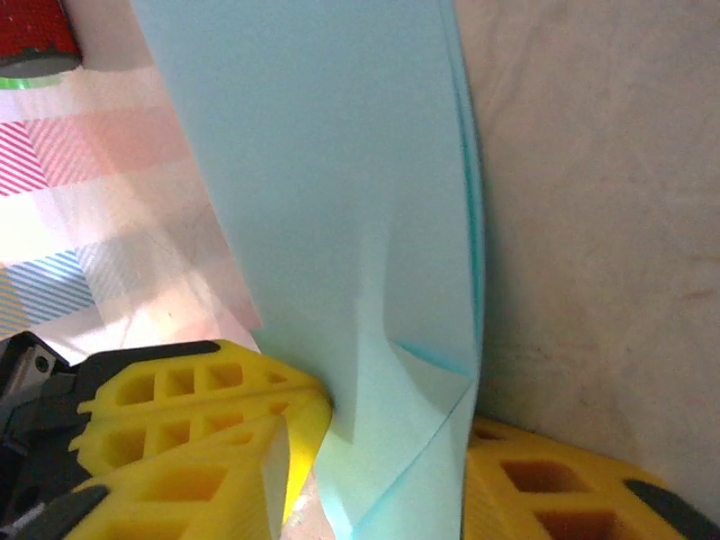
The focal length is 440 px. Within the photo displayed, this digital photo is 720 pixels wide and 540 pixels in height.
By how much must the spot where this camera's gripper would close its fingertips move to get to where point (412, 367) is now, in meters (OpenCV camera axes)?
(0.011, -0.014, 0.004)

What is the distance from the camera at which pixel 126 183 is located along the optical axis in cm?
23.6

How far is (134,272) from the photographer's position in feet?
0.988

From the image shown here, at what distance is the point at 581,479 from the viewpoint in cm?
6.5

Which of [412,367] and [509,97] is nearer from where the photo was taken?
[509,97]

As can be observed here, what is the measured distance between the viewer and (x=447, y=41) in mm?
65

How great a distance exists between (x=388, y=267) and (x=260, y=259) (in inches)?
2.25

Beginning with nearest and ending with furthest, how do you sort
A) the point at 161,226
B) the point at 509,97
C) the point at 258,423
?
1. the point at 509,97
2. the point at 258,423
3. the point at 161,226

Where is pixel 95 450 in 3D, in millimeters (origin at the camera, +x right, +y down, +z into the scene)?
(-64, 44, 108)

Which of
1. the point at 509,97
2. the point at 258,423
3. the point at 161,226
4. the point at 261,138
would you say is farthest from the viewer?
the point at 161,226

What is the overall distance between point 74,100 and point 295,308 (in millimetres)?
233

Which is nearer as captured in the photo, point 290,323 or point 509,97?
point 509,97

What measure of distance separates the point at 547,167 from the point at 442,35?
0.025 metres

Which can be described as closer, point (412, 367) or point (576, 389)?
point (576, 389)

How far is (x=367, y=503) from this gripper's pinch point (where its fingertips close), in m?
0.057

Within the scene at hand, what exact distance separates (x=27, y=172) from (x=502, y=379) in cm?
68.2

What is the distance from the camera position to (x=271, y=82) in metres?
0.102

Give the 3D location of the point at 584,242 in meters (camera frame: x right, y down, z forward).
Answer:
(0.031, -0.004, 0.060)

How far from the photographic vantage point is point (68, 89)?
0.883 feet

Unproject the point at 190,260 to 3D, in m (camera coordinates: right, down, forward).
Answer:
(-0.073, -0.005, 0.196)

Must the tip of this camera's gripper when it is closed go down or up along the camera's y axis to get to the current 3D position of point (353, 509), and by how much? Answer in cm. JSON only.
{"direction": "down", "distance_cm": 4.3}

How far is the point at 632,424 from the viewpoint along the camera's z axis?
0.063m

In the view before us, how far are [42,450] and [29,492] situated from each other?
1.1 cm

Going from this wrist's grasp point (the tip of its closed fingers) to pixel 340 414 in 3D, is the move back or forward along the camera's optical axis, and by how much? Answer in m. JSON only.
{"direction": "forward", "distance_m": 0.037}

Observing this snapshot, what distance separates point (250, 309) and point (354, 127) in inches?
3.75

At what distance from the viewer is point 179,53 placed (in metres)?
0.129

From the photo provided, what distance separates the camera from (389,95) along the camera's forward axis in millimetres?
77
